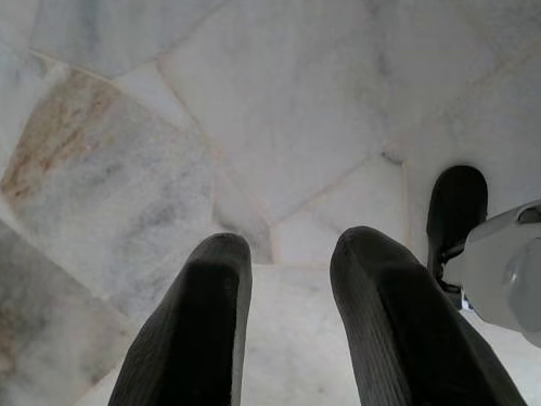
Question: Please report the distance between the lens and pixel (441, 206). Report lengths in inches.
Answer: In this image, the depth of pixel (441, 206) is roughly 23.5 inches.

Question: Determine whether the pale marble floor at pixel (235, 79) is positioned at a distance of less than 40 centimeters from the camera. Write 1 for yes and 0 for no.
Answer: 0

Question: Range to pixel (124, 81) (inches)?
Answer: From the lens, pixel (124, 81) is about 27.9 inches away.

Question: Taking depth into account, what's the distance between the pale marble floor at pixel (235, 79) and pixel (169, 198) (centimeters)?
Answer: Pixel (169, 198) lies at a distance from the pale marble floor at pixel (235, 79) of about 21.1 centimeters.

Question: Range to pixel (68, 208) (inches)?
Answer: The z-distance from the camera to pixel (68, 208) is 29.6 inches.

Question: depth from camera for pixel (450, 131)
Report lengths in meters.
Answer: The distance from the camera to pixel (450, 131) is 0.618 meters.

